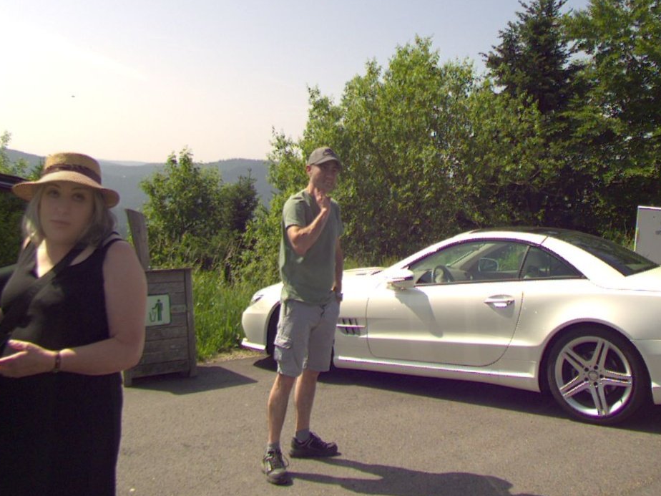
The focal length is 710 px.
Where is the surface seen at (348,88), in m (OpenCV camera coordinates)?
(0.57, -4.58, 20.89)

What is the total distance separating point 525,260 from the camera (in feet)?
17.6

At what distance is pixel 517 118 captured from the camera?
17.8 metres

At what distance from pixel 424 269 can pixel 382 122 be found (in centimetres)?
1588

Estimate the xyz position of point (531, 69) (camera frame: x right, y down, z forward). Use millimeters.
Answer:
(5807, -4909, 19966)

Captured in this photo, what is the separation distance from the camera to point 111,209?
216cm

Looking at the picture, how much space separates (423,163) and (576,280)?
36.8 feet

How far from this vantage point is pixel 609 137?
2012 cm

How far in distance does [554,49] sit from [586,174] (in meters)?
3.88

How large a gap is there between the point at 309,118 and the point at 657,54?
9966 mm

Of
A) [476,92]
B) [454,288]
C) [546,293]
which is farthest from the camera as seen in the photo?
[476,92]

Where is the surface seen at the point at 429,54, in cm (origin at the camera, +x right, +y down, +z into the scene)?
(266, -494, 1857)

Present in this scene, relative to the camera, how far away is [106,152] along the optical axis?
2089 mm

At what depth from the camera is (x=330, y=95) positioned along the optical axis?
743 inches

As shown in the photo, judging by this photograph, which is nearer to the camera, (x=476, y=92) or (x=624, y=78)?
(x=476, y=92)

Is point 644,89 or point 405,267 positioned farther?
point 644,89

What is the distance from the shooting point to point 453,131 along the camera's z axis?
54.3 ft

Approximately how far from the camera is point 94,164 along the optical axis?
7.29ft

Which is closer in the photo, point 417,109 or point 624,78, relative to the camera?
point 417,109

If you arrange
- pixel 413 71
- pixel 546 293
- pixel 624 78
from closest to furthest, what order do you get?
1. pixel 546 293
2. pixel 413 71
3. pixel 624 78

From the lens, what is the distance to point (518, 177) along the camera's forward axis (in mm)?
19182

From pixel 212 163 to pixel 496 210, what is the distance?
15614mm

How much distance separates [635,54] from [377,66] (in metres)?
7.09
